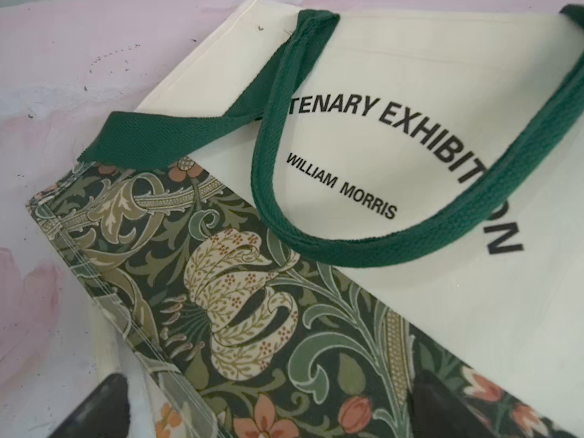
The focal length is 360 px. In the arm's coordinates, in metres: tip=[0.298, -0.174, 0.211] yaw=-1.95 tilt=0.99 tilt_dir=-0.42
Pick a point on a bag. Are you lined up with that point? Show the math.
Bag: at (392, 160)
Where the gripper would land if it went straight down: (256, 400)
Offset right in the image ≈ 0.086 m
Offset up in the image ≈ 0.128 m
Image right, in the arm's axes = (cos(yaw), sin(yaw)) = (cos(-1.95), sin(-1.95)) = (-0.370, -0.929)
Image up, in the arm's axes = (-sin(yaw), cos(yaw)) = (0.929, -0.370)
Move = offset right × image right + offset up × image up = 0.086 × (-0.370, -0.929) + 0.128 × (0.929, -0.370) = (0.087, -0.127) m
Goal = tip + move = (0.298, -0.174) + (0.087, -0.127) = (0.385, -0.301) m
Length of the move = √(0.087² + (-0.127)²) = 0.154 m
Lined up (within 0.02 m)? 0.154 ≥ 0.02, so no
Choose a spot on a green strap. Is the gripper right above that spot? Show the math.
Green strap: at (139, 140)
Where the gripper would land if it went straight down: (256, 400)
Offset right in the image ≈ -0.098 m
Offset up in the image ≈ 0.176 m
Image right, in the arm's axes = (cos(yaw), sin(yaw)) = (cos(-1.95), sin(-1.95)) = (-0.370, -0.929)
Image up, in the arm's axes = (-sin(yaw), cos(yaw)) = (0.929, -0.370)
Move = offset right × image right + offset up × image up = -0.098 × (-0.370, -0.929) + 0.176 × (0.929, -0.370) = (0.200, 0.026) m
Goal = tip + move = (0.298, -0.174) + (0.200, 0.026) = (0.498, -0.148) m
Length of the move = √(0.200² + 0.026²) = 0.202 m
Lined up (within 0.02 m)? 0.202 ≥ 0.02, so no
